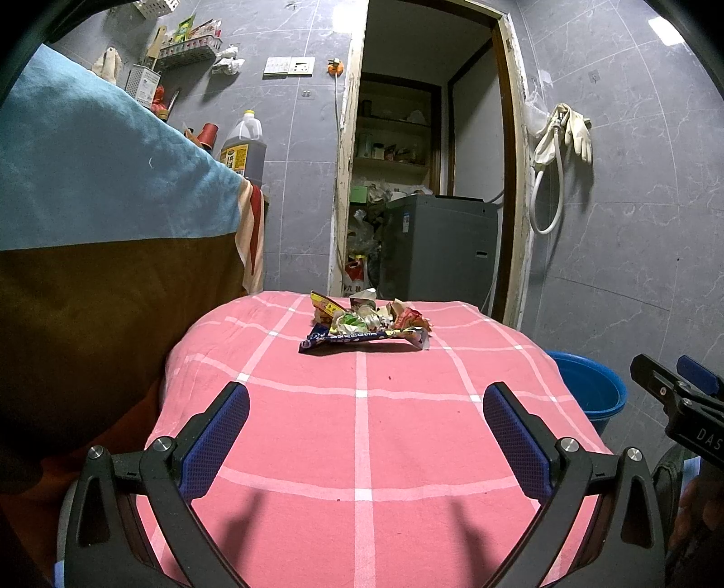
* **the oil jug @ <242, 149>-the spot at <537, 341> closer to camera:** oil jug @ <242, 149>
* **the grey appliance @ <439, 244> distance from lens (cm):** 126.7
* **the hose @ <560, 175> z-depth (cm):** 74.1
